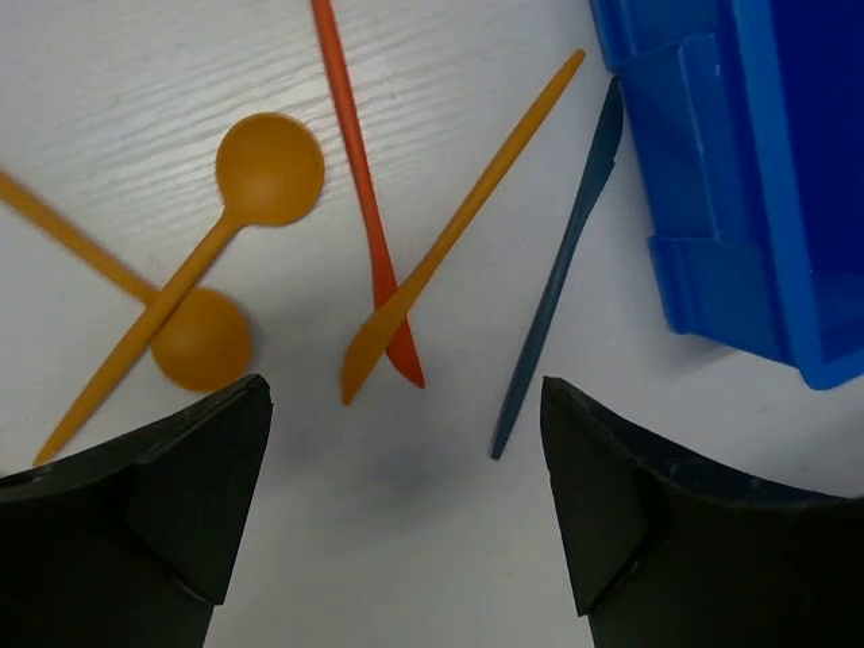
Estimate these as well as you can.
remaining gripper advance to the orange utensil at pixel (402, 351): 6.6cm
forward fingertip travel left to the dark blue knife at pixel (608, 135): 14.4cm
jaw tips to the blue tray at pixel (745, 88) forward along the gripper's axis: 8.5cm
the dark blue knife lateral position vs fingertips: Right by 9.1cm
required lateral move for the blue tray: Right
